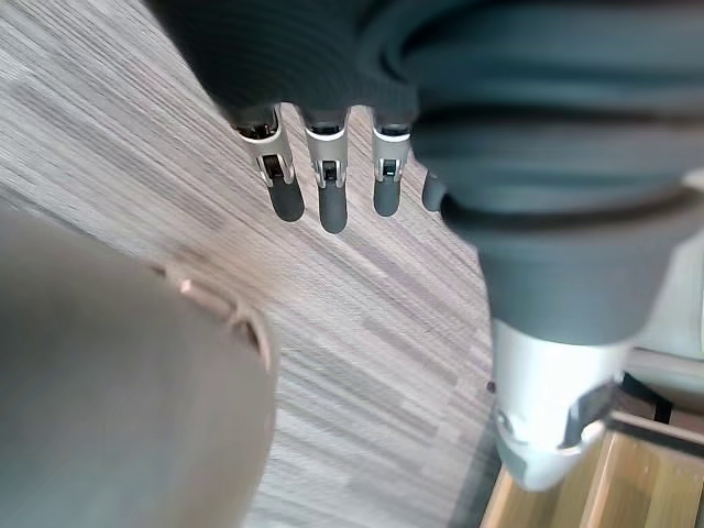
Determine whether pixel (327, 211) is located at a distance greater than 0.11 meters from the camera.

Yes.

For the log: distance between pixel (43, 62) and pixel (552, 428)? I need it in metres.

0.658 meters.

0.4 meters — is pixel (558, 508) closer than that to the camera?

No.

